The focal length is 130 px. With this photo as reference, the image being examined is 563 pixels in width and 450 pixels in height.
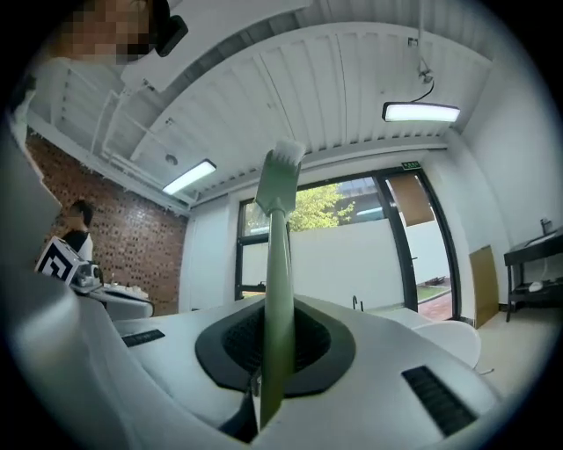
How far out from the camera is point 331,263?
10.840ft

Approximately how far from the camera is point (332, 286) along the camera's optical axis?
121.33 inches

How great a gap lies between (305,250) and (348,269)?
49.61 inches

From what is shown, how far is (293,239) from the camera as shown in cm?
389.7

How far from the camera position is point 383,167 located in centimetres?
343.3

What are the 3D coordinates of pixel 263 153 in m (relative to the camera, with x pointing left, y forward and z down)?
(0.447, 3.638, -2.098)

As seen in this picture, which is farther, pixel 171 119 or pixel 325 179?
pixel 325 179

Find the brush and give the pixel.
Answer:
(281, 256)

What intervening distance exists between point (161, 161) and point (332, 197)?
5732 millimetres

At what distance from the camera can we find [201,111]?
7.379 feet

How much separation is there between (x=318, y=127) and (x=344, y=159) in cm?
124.0

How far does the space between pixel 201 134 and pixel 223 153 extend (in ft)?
2.75

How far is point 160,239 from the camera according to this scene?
416.2cm

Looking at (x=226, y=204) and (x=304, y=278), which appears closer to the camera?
(x=304, y=278)

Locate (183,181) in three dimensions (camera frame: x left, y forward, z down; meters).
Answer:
(2.663, 3.180, -1.209)

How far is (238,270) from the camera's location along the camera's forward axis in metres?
4.16

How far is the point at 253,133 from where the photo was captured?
3.00 meters

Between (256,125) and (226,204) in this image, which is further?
(226,204)
